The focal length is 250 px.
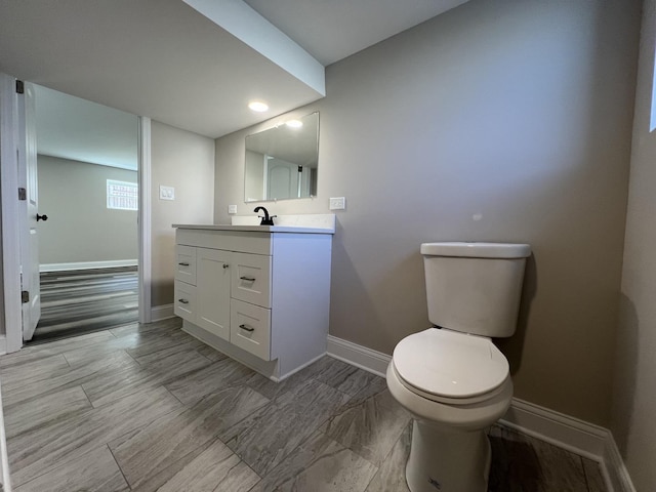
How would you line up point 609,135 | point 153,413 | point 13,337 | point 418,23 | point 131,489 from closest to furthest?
point 131,489
point 609,135
point 153,413
point 418,23
point 13,337

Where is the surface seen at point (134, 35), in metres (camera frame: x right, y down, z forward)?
(-0.94, -1.02, 1.21)

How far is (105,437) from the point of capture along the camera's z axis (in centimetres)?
99

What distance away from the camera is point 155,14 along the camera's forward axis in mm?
1087

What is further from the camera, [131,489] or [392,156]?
[392,156]

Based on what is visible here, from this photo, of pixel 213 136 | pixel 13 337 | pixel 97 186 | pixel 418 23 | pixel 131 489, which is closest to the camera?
pixel 131 489

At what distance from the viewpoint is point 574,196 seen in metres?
1.00

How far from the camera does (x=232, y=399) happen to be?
125 cm

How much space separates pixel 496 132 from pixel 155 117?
252cm

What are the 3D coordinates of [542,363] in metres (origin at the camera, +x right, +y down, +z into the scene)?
(0.93, 0.51, 1.08)

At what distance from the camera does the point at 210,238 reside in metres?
1.67

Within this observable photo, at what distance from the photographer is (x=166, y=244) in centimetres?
231

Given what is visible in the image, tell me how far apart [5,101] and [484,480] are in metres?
3.10

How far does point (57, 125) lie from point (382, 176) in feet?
13.4

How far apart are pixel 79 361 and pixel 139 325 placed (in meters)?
0.60

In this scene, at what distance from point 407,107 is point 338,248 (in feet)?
3.06

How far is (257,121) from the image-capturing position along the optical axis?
2174 mm

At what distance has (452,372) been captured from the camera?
74 cm

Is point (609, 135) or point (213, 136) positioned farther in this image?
point (213, 136)

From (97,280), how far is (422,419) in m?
4.88

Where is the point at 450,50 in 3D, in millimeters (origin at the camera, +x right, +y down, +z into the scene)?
(625, -996, 1267)

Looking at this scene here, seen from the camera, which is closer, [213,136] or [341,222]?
[341,222]

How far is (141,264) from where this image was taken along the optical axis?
216 centimetres
